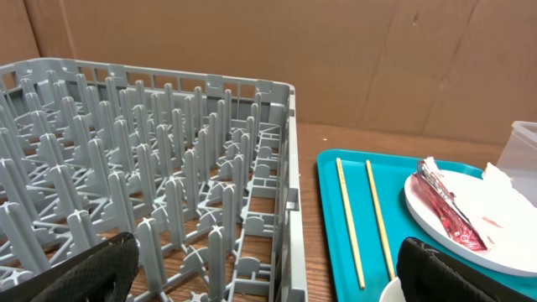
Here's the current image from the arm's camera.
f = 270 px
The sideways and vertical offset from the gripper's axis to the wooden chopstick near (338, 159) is 11.7 cm to the right and 14.4 cm down.
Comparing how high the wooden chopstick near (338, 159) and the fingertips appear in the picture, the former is higher.
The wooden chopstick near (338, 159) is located 38.7 cm from the end effector's fingertips.
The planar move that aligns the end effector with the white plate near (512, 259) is 27.9 cm to the right and 17.5 cm down.
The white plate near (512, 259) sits 30.9 cm from the camera.
